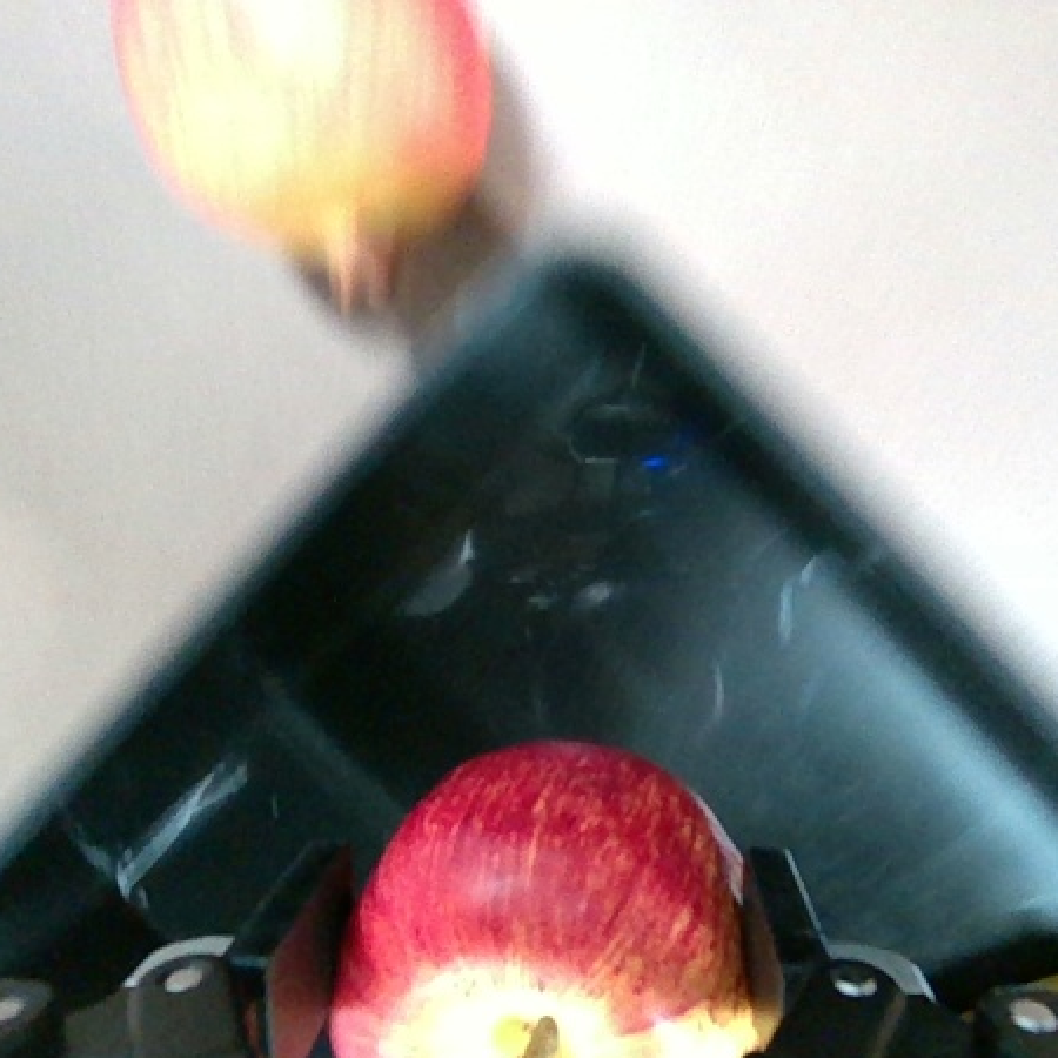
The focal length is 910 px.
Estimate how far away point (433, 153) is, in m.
0.18
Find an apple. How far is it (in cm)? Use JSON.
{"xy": [544, 974], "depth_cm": 12.5}
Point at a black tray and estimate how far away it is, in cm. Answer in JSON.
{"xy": [581, 546], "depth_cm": 24.1}
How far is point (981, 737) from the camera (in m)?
0.24
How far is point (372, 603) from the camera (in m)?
0.25
